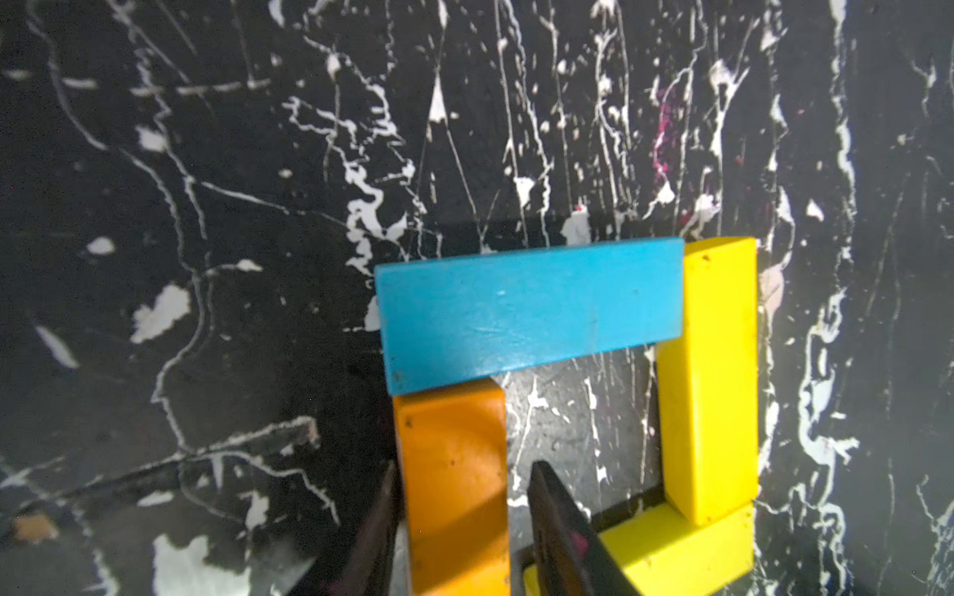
how far from the yellow bar seen at 710,371 are the gripper tips right now
No need to be exact. Say it as you would aloud.

eight centimetres

What's the distance between the gripper's fingertips and the orange bar seen at 453,484? No need to be exact. Say it as you would aloud.

two centimetres

Fingertips to the teal-blue bar seen at 529,308: how far? No need to be exact. Say it as you would aloud.

five centimetres

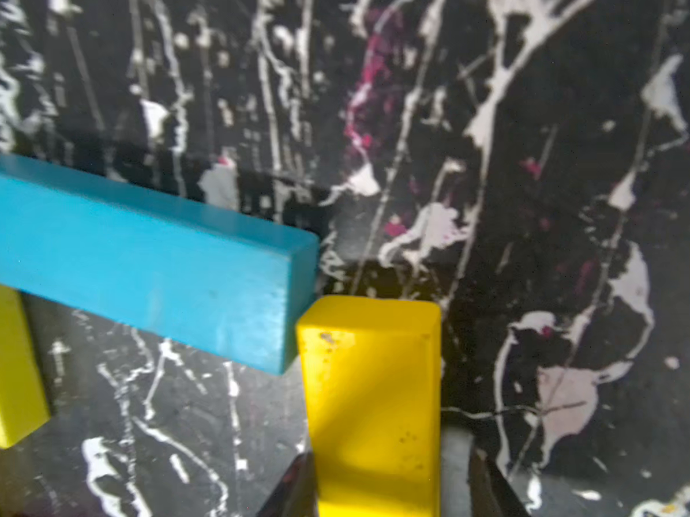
how far from the teal-blue block seen at 129,256 are the gripper tips right now
No need to be exact. Say it as you would aloud.

eight centimetres

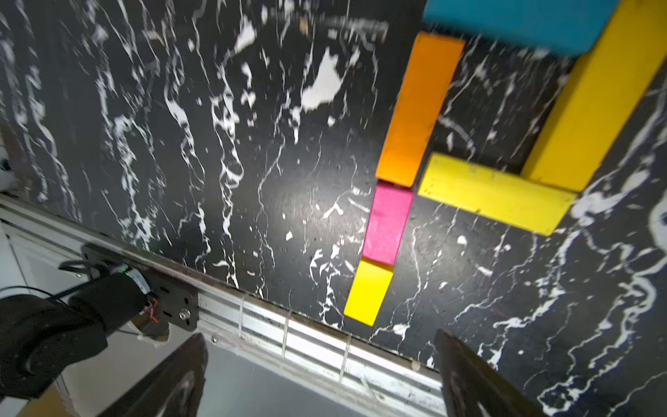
how far from the long yellow bar seen at 594,97 are the gripper tips right now
No need to be exact. Say it as you would aloud.

nineteen centimetres

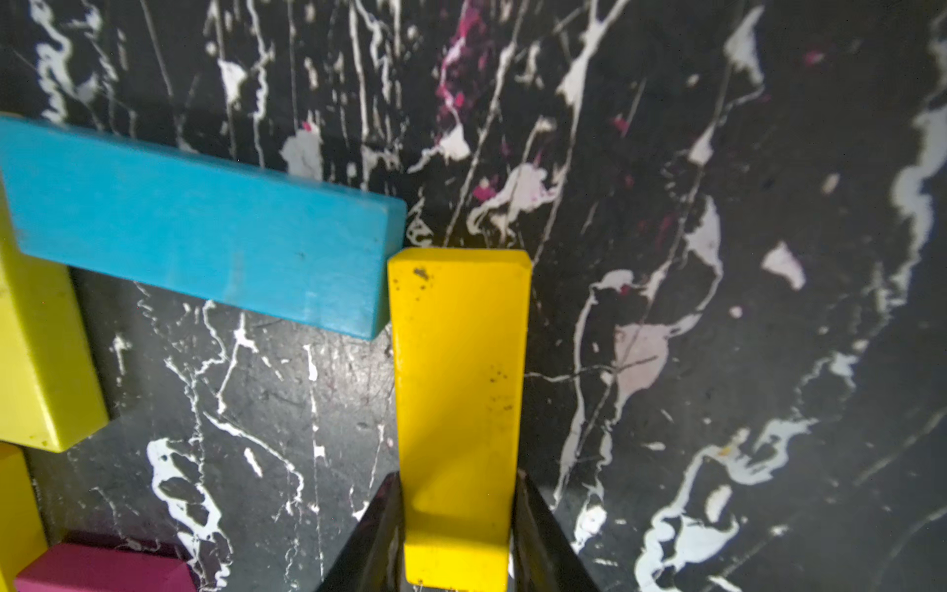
how far from the teal-blue block seen at 204,226 are the gripper tips right now
No need to be exact. Say it as you would aloud.

nine centimetres

